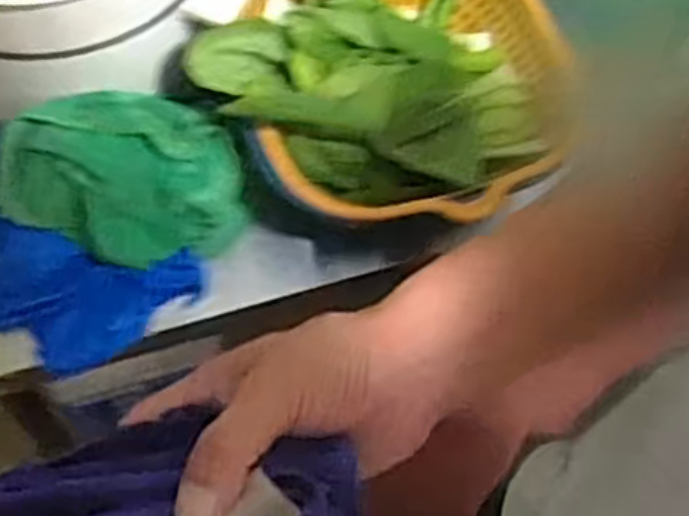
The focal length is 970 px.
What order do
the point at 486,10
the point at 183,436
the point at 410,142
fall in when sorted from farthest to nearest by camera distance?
the point at 486,10 → the point at 410,142 → the point at 183,436

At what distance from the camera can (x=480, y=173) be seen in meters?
0.70

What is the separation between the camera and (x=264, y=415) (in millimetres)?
397

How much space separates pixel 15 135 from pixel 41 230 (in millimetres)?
69

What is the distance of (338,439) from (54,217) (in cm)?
33.2

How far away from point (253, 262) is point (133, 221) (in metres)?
0.09

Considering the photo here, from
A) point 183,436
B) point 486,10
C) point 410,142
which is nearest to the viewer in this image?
point 183,436

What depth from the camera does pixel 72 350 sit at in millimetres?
665

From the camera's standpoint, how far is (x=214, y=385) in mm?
432

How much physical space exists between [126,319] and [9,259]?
0.09m

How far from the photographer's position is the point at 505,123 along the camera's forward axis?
0.71 meters

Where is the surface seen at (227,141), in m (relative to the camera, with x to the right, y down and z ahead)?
(-0.081, -0.081, 0.662)

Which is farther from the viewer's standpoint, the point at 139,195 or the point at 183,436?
the point at 139,195

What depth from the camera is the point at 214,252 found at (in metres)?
0.69

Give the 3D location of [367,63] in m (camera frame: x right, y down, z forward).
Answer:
(0.016, -0.134, 0.660)

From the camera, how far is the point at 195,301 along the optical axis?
0.68 m

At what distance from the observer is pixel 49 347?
65.9 centimetres

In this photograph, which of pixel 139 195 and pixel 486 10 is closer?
pixel 139 195

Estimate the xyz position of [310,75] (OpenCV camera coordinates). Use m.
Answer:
(-0.023, -0.122, 0.639)

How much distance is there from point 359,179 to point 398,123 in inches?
1.84

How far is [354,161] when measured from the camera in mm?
655

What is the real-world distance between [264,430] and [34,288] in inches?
13.07
